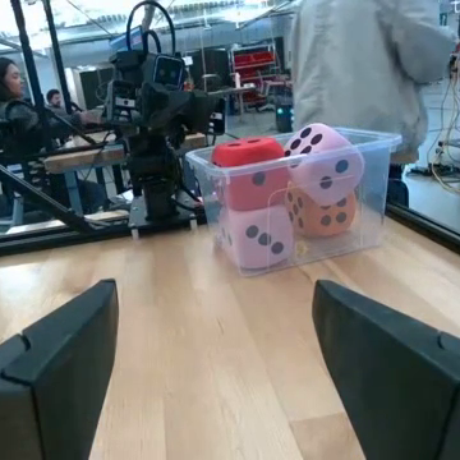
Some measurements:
With respect to the red die at (251, 191), the pink die at (327, 174) is positioned to the right in the frame.
The direction the orange die at (318, 221) must move sideways to be horizontally centred in the image is left.
